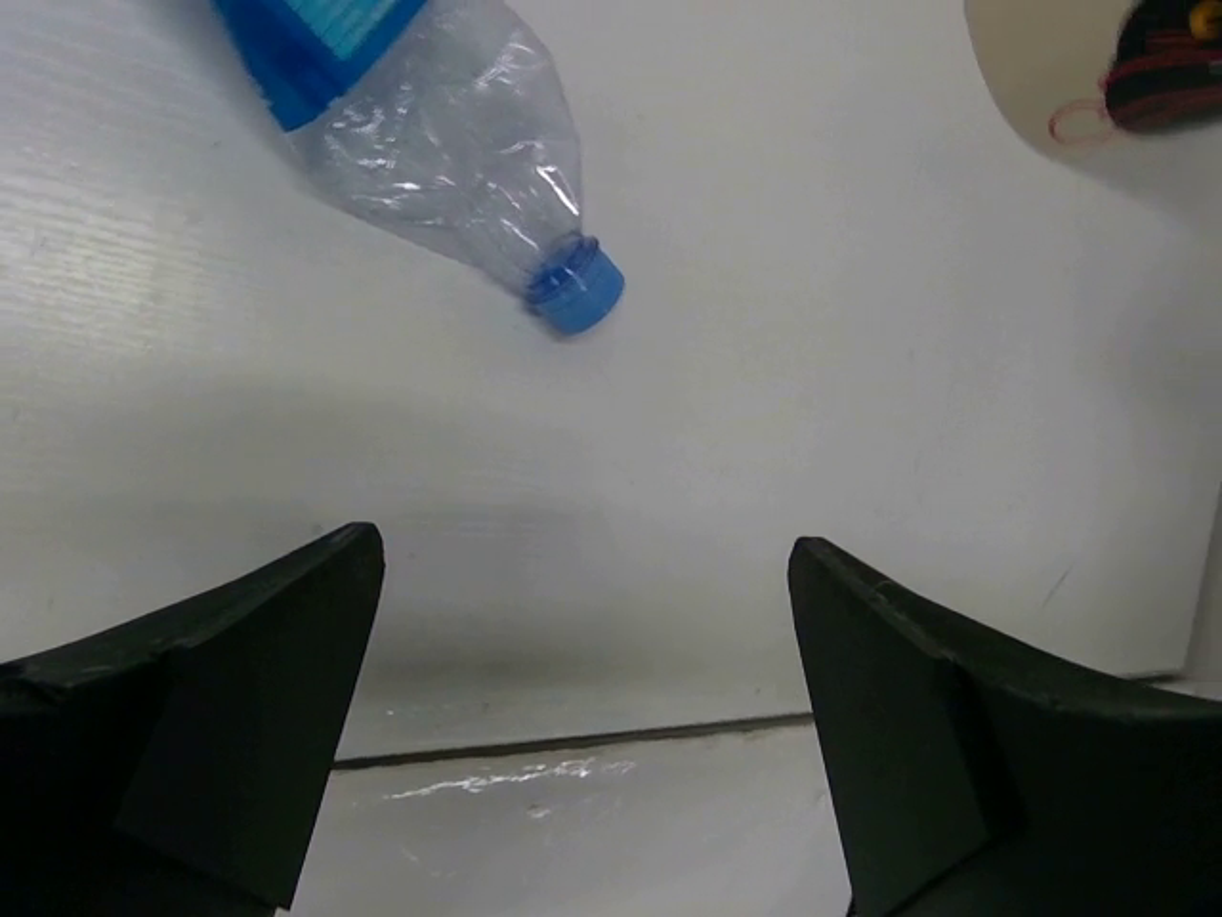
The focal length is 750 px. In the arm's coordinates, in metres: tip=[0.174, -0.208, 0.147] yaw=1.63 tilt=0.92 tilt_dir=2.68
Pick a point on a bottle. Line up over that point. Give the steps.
Bottle: pixel (422, 109)
Going straight down, the gripper lands at: (385, 472)
Gap right in the image ≈ 0.002 m
Gap up in the image ≈ 0.110 m
Image right, in the arm's axes = (cos(yaw), sin(yaw)) = (cos(1.63), sin(1.63)) = (-0.059, 0.998)
Image up, in the arm's axes = (-sin(yaw), cos(yaw)) = (-0.998, -0.059)
Move = gap right × image right + gap up × image up = 0.002 × (-0.059, 0.998) + 0.110 × (-0.998, -0.059) = (-0.110, -0.004) m
New position = tip + move = (0.174, -0.208) + (-0.110, -0.004) = (0.064, -0.212) m
Distance to move = √((-0.110)² + (-0.004)²) = 0.110 m
Already lined up (within 0.02 m)? 0.110 ≥ 0.02, so no
